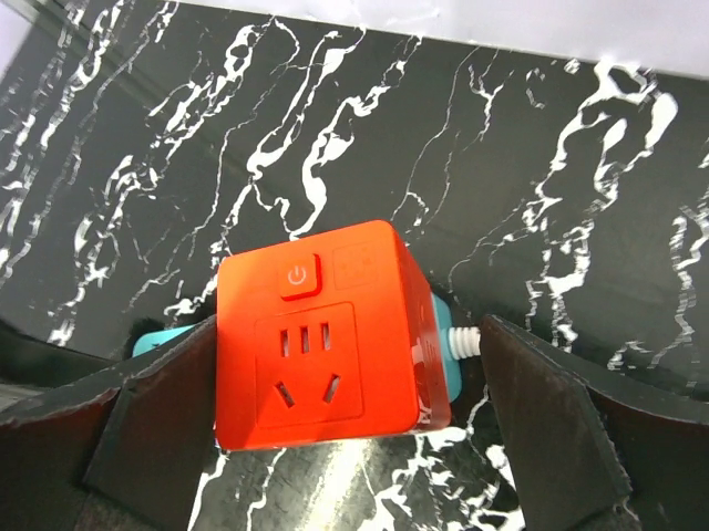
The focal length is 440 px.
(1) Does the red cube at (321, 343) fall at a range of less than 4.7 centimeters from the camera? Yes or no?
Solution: No.
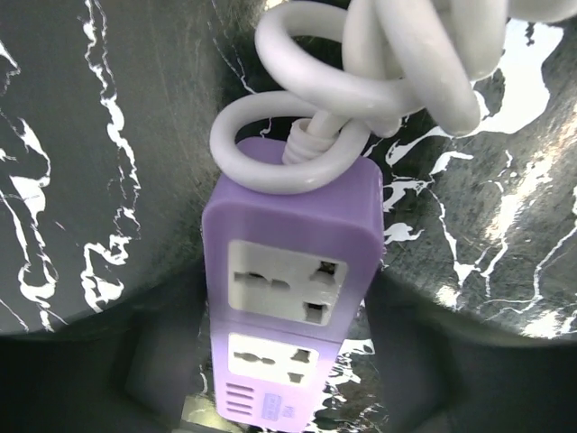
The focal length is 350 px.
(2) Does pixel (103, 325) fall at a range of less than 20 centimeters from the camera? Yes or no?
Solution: Yes.
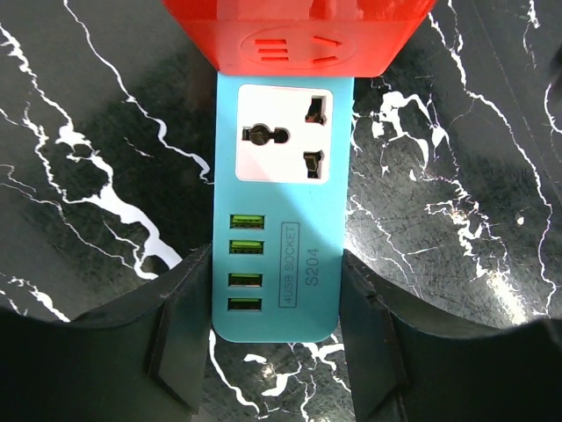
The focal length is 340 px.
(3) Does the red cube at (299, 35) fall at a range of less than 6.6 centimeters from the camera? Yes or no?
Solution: No.
